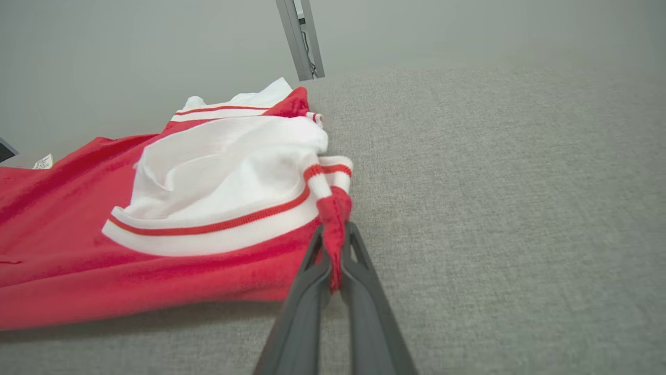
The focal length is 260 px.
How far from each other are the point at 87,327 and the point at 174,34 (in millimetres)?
654

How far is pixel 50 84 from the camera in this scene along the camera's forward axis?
631mm

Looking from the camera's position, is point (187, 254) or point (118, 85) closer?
point (187, 254)

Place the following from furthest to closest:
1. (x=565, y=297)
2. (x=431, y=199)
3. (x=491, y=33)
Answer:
(x=491, y=33) > (x=431, y=199) > (x=565, y=297)

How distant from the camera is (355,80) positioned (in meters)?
0.32

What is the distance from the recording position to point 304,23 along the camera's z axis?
0.56 meters

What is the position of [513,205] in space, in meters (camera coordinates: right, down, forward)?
(0.101, -0.001, 0.144)

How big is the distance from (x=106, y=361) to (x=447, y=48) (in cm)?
73.3

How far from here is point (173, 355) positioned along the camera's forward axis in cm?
12.6

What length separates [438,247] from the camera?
0.444 feet

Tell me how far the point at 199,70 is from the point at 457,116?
64.2cm

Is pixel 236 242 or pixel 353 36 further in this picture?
pixel 353 36

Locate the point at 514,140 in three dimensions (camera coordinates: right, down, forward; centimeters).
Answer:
(12.8, -4.8, 18.0)

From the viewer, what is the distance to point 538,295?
0.11 m

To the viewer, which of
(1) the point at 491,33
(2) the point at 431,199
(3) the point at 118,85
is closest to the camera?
(2) the point at 431,199

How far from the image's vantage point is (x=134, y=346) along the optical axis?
0.13 m

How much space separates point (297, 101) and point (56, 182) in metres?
0.23

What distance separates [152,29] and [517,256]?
2.550 ft

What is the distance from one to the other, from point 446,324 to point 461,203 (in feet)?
0.23

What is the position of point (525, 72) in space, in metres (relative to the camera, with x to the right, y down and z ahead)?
(0.195, -0.138, 0.255)

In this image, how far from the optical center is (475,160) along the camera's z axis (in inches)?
6.78

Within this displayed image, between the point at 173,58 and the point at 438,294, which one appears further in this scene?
the point at 173,58

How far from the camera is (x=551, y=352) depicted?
0.328 feet
